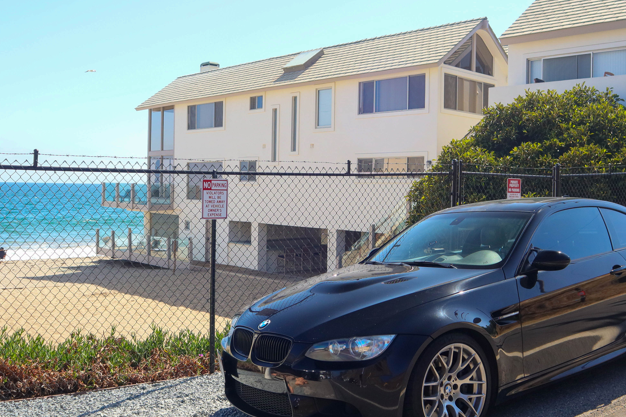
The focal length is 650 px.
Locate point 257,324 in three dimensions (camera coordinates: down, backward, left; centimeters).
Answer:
(77, -439, 37)

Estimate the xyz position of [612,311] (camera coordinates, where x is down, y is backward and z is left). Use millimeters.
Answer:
(806, -5065, -2347)

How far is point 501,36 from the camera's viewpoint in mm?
20022

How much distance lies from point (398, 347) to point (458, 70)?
63.1 ft

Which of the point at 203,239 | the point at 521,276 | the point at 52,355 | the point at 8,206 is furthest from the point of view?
the point at 8,206

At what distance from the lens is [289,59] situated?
29071 millimetres

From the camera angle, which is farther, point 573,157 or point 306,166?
point 306,166

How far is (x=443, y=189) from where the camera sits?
13.7m

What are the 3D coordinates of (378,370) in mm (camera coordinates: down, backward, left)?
(942, -3820, -383)

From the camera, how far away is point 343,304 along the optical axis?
4.20 m

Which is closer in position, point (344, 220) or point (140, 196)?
point (344, 220)

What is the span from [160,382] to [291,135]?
21.3 meters

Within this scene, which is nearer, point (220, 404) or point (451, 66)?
point (220, 404)

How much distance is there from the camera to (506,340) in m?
4.32

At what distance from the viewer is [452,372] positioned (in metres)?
4.11

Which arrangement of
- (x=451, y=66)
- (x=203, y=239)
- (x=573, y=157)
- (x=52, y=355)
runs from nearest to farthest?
(x=52, y=355)
(x=573, y=157)
(x=451, y=66)
(x=203, y=239)

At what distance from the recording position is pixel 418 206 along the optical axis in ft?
48.4

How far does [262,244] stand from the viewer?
27821 mm

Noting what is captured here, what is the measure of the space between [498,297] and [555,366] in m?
0.79

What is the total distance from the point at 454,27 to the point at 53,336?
52.3 feet

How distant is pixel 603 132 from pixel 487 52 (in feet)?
35.3

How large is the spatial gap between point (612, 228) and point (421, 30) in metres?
19.3

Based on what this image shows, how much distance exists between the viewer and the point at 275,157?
27572 millimetres
